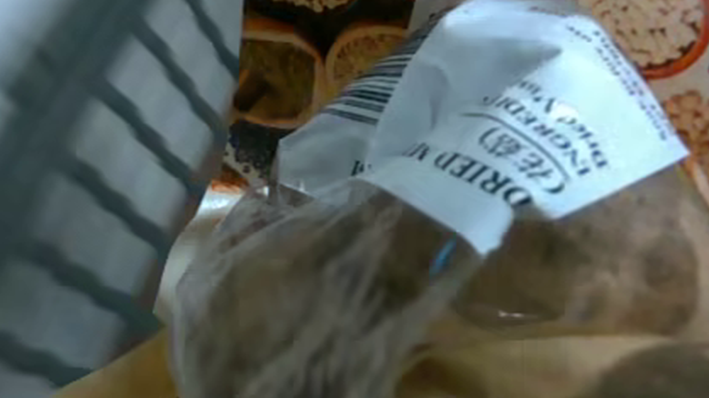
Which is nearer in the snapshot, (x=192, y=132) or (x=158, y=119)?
(x=158, y=119)

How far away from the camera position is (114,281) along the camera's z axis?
239mm

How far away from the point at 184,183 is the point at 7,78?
0.334ft

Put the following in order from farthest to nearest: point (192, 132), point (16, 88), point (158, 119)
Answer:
point (192, 132)
point (158, 119)
point (16, 88)

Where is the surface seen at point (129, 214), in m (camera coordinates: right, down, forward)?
(-0.104, 0.007, 0.246)

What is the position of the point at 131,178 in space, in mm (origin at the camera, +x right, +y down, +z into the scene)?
(-103, -9, 245)

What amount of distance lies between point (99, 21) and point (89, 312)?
0.409 ft

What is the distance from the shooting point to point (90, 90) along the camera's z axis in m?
0.218

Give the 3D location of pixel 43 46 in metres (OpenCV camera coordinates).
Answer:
(-0.121, -0.059, 0.202)

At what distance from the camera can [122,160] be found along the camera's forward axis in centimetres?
23.9

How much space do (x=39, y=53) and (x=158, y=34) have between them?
0.211 ft

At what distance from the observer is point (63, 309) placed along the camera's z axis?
0.213m

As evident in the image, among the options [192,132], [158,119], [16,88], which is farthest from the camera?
[192,132]

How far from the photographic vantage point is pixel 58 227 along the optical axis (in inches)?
8.20

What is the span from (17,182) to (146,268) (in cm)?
8.3

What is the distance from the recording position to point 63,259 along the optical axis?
212mm

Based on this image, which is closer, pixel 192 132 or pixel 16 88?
pixel 16 88

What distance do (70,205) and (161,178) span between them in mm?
57

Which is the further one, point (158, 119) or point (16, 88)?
point (158, 119)

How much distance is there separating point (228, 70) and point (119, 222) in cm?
11.3

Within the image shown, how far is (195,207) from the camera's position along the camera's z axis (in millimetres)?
290

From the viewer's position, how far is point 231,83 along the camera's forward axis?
1.030 ft

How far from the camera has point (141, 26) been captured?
0.798 feet
